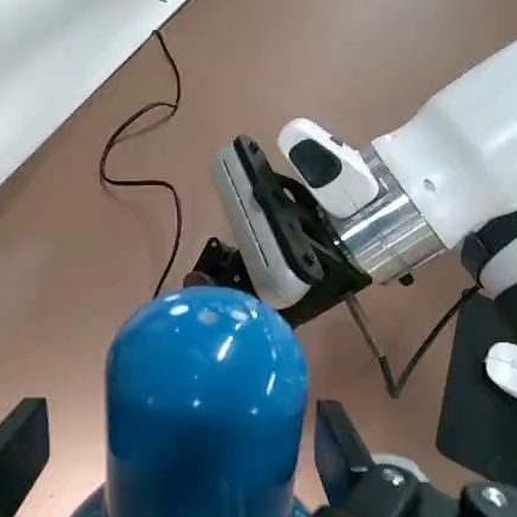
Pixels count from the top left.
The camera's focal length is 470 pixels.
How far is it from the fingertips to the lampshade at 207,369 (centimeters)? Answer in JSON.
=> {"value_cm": 6}
